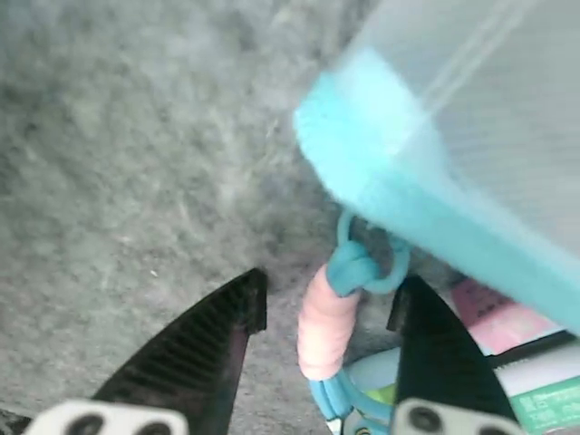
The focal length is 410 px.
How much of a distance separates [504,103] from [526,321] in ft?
0.178

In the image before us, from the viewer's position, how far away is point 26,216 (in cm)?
10.2

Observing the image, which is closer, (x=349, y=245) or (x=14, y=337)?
(x=349, y=245)

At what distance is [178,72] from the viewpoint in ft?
0.262

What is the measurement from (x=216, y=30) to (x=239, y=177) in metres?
0.031

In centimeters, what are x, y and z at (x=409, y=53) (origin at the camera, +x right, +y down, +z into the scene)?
(2.1, -3.1, 7.6)

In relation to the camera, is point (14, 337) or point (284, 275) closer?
point (284, 275)

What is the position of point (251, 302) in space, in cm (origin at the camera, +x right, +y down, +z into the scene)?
(-1.2, 2.2, 10.8)

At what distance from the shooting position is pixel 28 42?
0.250ft

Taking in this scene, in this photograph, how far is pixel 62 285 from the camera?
11.9 cm

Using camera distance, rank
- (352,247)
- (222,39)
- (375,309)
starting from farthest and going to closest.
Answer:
(375,309), (352,247), (222,39)

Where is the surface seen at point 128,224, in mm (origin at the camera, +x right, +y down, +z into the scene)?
(-43, 2, 103)

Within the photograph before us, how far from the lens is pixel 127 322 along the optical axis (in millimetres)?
129

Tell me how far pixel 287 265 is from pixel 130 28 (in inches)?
2.59

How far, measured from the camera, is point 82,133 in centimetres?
8.8

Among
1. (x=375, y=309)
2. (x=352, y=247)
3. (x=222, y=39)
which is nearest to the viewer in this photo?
(x=222, y=39)

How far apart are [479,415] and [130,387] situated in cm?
6.7

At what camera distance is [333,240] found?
0.105 meters

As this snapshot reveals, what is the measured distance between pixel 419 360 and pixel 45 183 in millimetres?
94

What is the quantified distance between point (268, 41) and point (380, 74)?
0.022 m

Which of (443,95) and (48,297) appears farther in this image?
(48,297)

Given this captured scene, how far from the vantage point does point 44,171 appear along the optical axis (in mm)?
94

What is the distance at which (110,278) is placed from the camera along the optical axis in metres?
0.116
